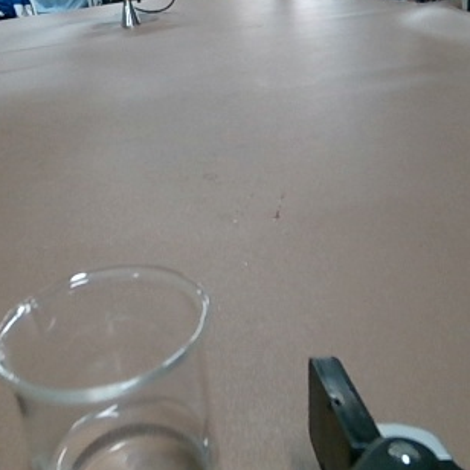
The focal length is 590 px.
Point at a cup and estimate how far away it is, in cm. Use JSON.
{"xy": [98, 354], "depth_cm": 22.0}
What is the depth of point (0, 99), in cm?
68.3
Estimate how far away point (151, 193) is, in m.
0.362
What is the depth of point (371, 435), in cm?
11.4
